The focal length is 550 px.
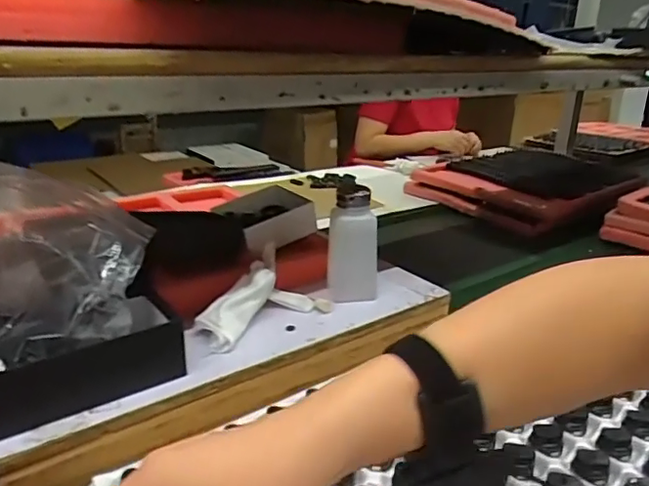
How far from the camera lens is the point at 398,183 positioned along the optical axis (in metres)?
1.497

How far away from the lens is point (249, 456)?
255mm

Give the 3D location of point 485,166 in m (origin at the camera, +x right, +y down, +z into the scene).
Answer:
(0.403, -0.192, 1.359)

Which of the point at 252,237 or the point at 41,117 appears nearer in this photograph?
the point at 41,117

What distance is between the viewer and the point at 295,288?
0.700 m

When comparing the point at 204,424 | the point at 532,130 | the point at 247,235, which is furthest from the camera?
the point at 532,130

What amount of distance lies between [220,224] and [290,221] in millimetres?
95

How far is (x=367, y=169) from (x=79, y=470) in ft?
4.162

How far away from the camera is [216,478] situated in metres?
0.252

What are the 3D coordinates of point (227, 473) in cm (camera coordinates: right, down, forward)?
(-4.4, 10.5, 25.3)

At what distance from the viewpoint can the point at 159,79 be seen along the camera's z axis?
42.3 centimetres

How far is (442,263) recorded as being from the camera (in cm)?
110.0

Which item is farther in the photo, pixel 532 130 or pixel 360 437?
pixel 532 130

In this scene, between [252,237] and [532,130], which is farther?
[532,130]

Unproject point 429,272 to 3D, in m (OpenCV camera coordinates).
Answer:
(0.213, 0.060, 1.103)

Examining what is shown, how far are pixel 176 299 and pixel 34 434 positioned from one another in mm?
196

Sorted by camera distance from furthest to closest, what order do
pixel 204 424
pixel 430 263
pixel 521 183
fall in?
1. pixel 521 183
2. pixel 430 263
3. pixel 204 424

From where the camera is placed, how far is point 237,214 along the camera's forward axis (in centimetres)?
80.0

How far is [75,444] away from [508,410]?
1.110 ft

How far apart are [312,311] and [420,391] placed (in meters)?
0.357

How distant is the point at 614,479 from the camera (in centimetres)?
45.9

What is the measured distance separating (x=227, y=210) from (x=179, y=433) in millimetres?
371

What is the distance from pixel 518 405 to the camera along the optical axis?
30.2 centimetres
